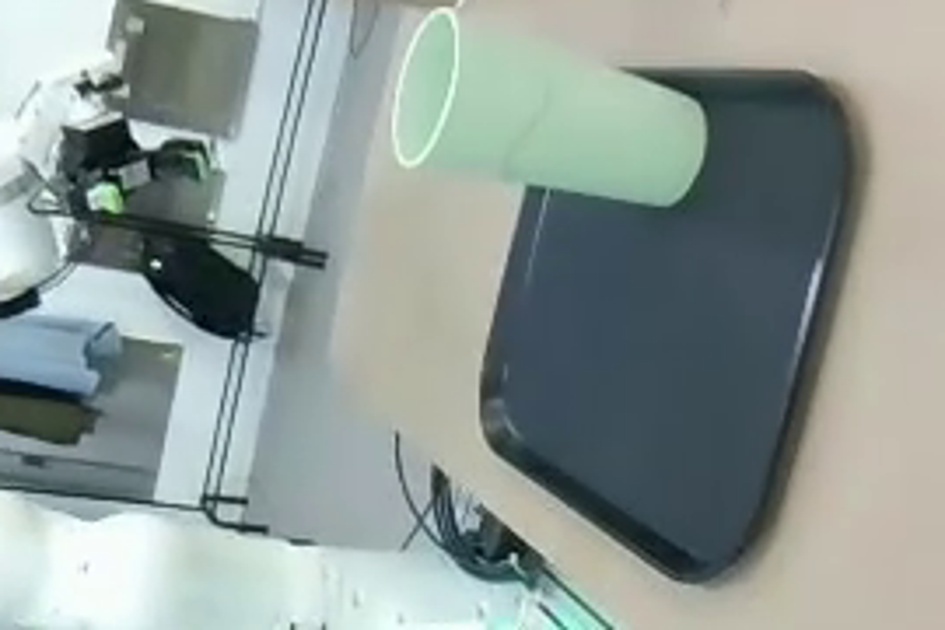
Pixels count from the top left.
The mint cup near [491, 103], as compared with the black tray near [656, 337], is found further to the left in the image.
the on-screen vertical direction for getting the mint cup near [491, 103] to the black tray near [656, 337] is down
